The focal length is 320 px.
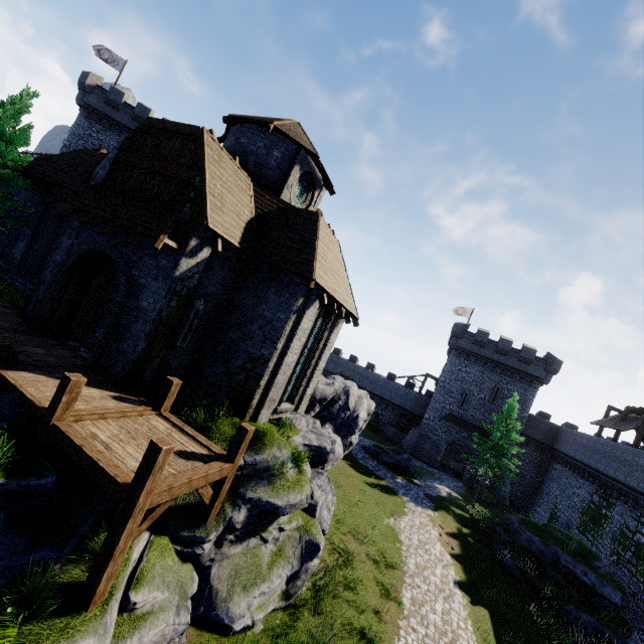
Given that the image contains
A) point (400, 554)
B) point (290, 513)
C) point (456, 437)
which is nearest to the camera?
point (290, 513)

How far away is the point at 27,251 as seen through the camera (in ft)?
59.9

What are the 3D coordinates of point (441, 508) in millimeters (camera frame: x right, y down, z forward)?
(9148, 14320, 24703)

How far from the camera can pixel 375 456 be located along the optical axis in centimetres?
2944

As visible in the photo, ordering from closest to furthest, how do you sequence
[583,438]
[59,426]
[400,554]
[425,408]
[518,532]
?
[59,426]
[400,554]
[518,532]
[583,438]
[425,408]

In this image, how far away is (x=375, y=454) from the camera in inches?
1163

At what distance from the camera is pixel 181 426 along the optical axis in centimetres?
960

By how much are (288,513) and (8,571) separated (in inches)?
257

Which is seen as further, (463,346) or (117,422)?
(463,346)

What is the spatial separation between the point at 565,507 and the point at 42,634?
126 ft

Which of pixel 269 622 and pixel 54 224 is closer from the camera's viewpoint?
pixel 269 622

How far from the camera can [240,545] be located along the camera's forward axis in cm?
948

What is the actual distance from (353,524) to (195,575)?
965 centimetres

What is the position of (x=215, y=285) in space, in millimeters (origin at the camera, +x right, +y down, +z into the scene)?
(-4062, -1405, 12320)

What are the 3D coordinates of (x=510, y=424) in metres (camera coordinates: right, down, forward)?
(17.80, 9.63, 30.38)

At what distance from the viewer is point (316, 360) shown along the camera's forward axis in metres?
16.0

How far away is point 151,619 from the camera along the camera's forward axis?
22.5 feet

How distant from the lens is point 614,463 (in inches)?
964

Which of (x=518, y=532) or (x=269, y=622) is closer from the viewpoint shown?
(x=269, y=622)

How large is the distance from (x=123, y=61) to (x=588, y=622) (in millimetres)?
57956

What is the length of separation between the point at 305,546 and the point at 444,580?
30.1 feet

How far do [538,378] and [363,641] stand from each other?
35.0m

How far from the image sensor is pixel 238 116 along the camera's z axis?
15.3 metres
